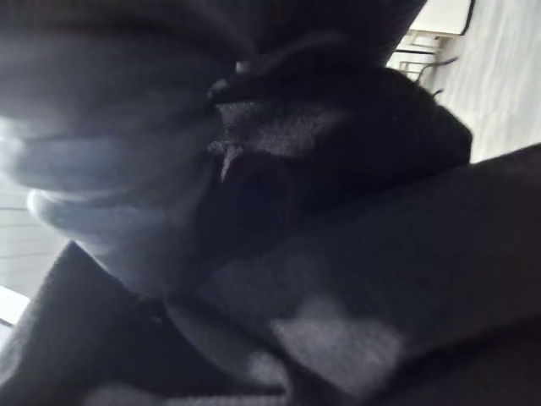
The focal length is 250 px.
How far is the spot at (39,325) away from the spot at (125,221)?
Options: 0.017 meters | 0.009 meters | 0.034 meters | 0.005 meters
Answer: 0.034 meters
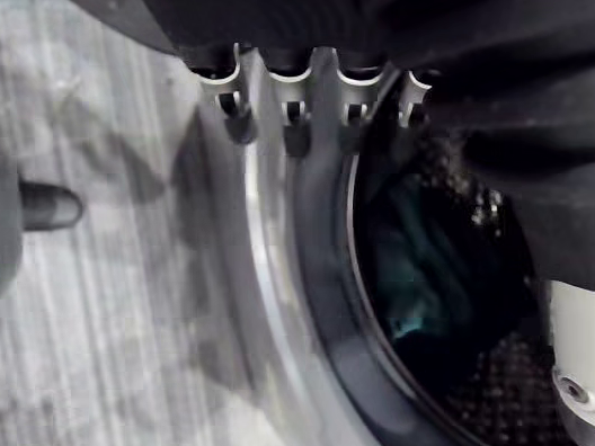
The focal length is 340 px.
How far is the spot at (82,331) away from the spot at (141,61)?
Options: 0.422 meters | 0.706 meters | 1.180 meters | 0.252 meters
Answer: 0.422 meters
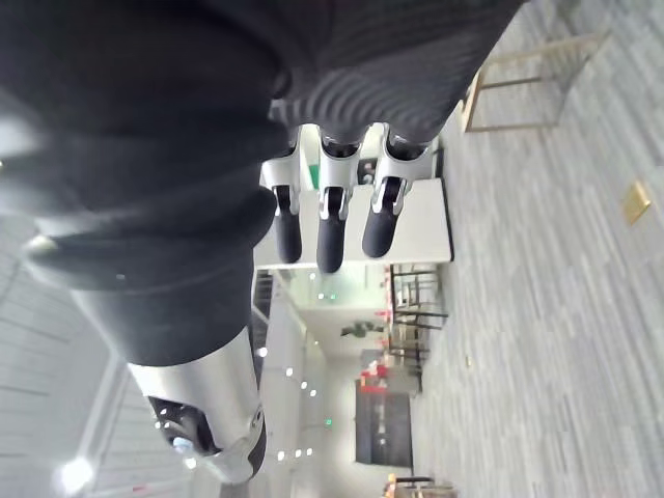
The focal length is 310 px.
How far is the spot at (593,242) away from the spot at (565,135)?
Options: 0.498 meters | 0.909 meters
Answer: 0.498 meters
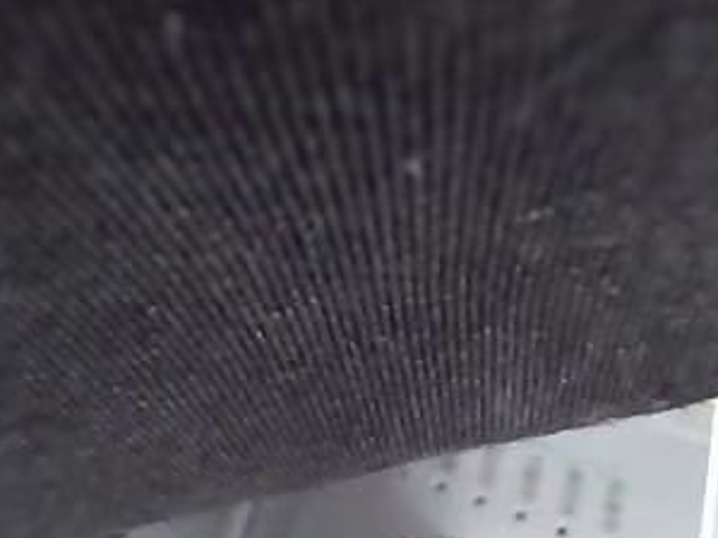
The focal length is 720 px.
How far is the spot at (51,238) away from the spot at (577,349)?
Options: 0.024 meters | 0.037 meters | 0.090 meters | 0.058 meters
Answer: 0.058 meters
